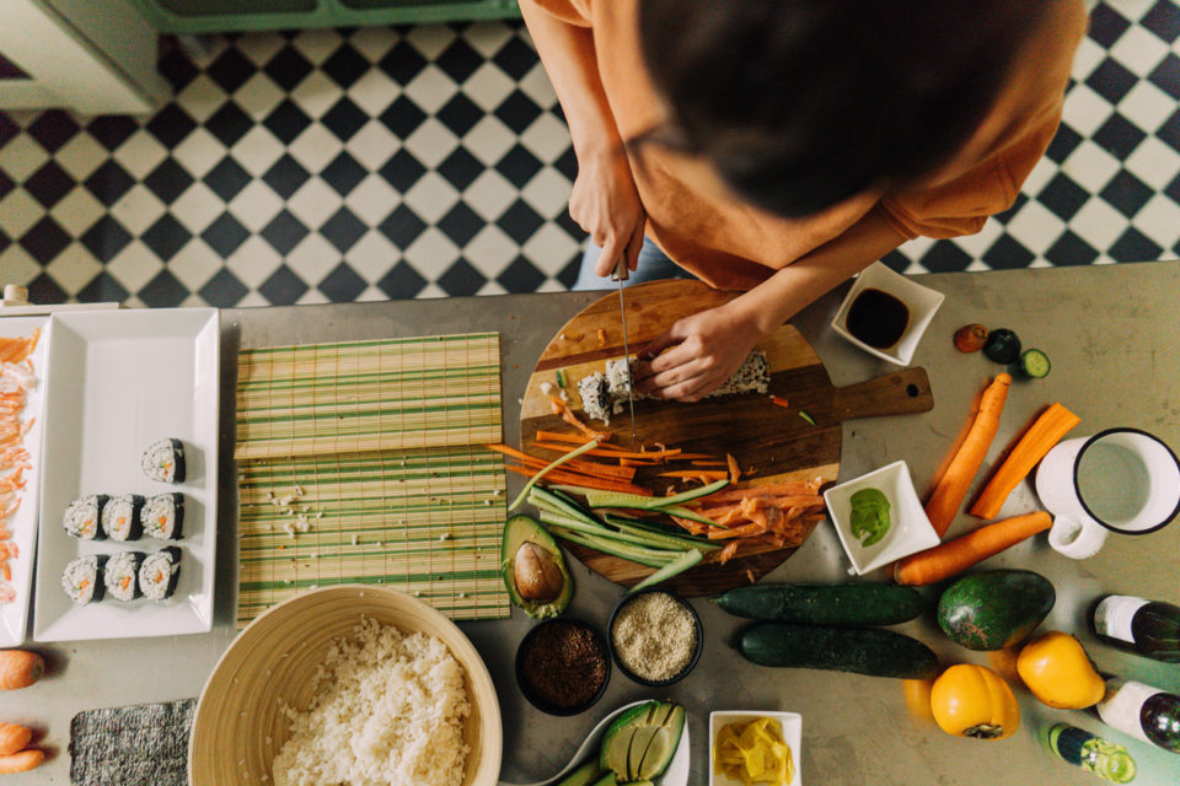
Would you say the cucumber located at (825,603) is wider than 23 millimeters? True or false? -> true
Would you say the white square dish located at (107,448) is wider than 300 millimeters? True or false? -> false
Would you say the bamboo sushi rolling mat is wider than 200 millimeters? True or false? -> true
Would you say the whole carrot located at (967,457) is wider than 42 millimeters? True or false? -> false
